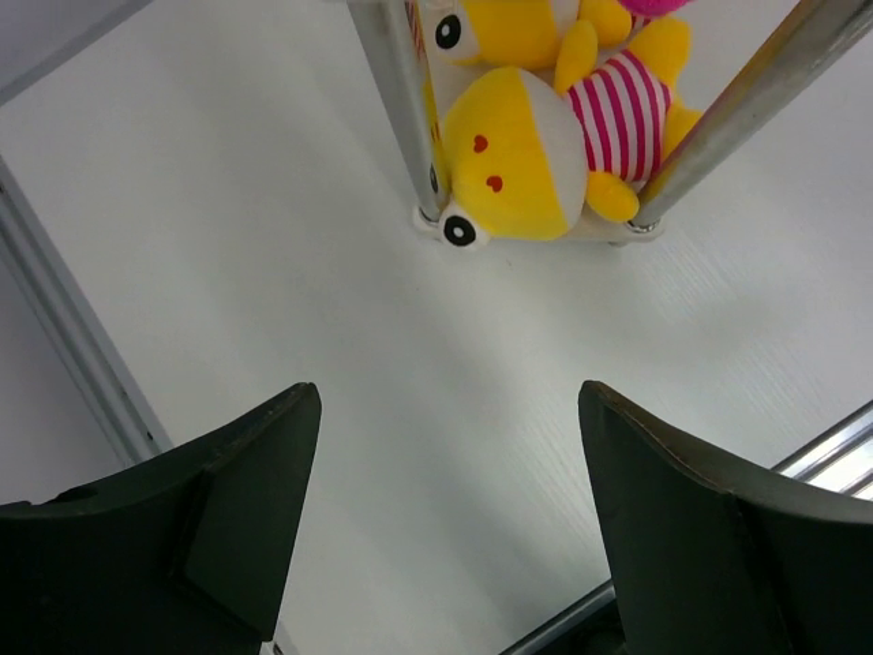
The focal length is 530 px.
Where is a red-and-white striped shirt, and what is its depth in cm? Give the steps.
Position in the image: (619, 103)
Edge pixels: (607, 61), (646, 179)
Size in the image = sqrt((646 - 607)**2 + (179 - 61)**2) = 124 px
Physical size ~ 8.4 cm
Depth = focal length * physical size / size in the image = 530 * 8.4 / 124 = 35.9 cm
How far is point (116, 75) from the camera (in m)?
0.53
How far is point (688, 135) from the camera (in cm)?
28.6
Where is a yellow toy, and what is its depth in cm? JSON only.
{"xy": [501, 33], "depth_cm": 37.9}
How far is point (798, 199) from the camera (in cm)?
46.5
